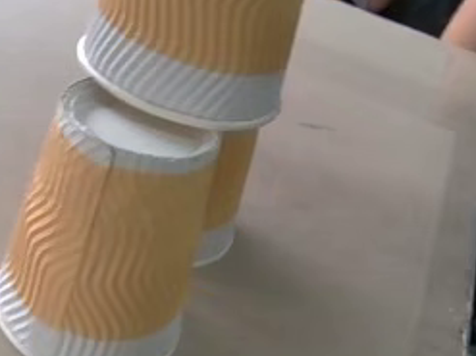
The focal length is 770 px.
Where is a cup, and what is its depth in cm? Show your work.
Position in the image: (93, 276)
Endpoints: (22, 209), (189, 269)
Span in pixels = √((189 − 22)² + (269 − 209)²) = 177 px
Actual span ≈ 5.8 cm
Depth = focal length × actual span / span in pixels = 770 × 5.8 / 177 = 25.2 cm
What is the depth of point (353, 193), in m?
0.406
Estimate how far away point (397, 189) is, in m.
0.422
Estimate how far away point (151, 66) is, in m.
0.230
